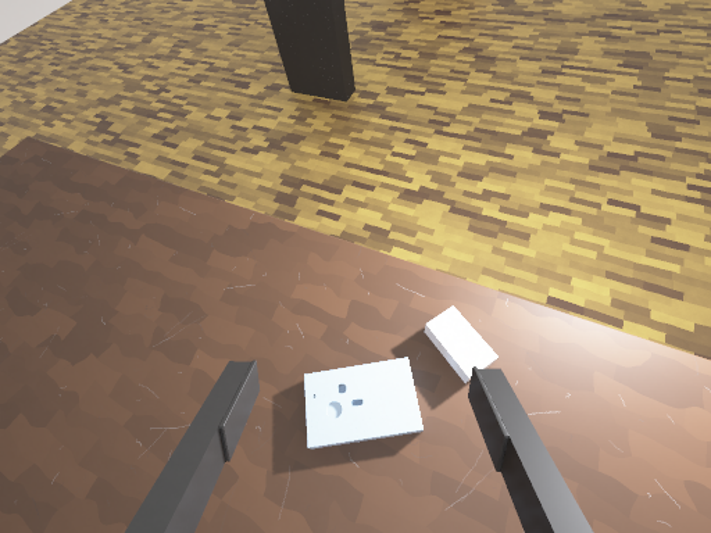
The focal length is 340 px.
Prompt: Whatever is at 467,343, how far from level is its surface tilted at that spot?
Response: Approximately 0 deg

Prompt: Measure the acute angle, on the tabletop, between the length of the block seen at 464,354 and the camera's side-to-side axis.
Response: Approximately 58 deg

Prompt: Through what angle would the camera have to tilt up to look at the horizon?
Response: Approximately 59 deg

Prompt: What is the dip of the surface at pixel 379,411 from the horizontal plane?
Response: Approximately 0 deg

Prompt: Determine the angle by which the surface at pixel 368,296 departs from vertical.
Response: Approximately 90 deg

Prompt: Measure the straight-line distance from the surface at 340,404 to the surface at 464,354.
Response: Approximately 6 inches

